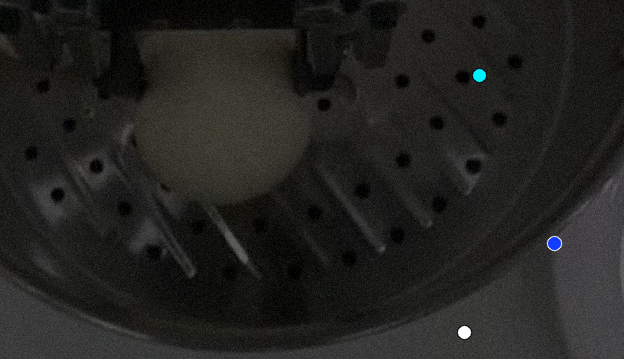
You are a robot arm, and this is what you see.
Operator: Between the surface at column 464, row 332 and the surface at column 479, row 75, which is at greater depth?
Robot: The surface at column 464, row 332
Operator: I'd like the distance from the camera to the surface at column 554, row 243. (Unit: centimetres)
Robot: 38.1 centimeters
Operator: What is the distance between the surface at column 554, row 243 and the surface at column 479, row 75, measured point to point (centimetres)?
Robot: 15.8 centimeters
